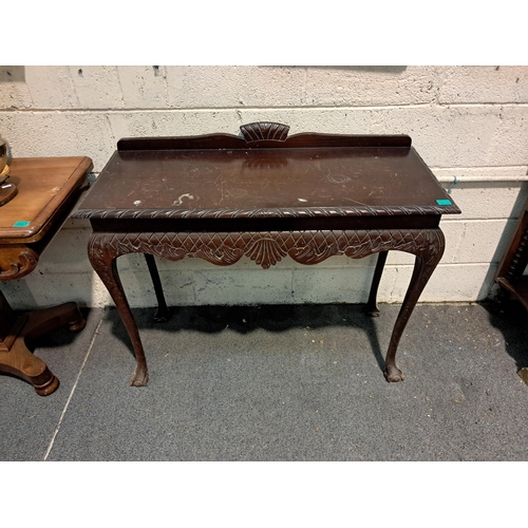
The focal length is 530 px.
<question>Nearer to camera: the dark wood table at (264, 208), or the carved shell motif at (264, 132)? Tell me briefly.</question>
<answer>It looks like the dark wood table is nearer.</answer>
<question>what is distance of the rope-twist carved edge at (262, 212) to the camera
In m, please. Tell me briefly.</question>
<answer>It's 1.46 metres away.</answer>
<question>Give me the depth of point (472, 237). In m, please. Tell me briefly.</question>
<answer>Roughly 2.07 metres.</answer>
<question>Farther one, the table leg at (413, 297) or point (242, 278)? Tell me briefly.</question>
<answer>Point (242, 278).</answer>
